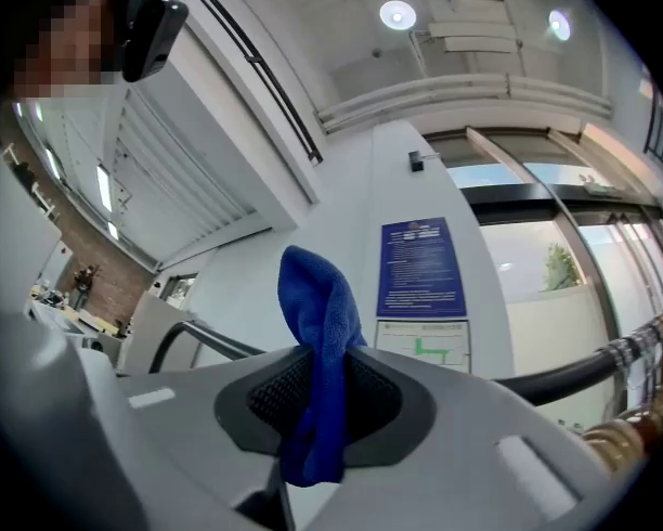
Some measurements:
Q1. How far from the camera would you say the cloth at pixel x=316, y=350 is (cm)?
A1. 9.6 centimeters

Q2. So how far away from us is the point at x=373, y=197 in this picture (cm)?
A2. 96.5 centimeters

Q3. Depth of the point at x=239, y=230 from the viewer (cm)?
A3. 147.8 centimeters

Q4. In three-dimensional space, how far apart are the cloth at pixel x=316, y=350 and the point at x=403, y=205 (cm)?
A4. 89.6 centimeters

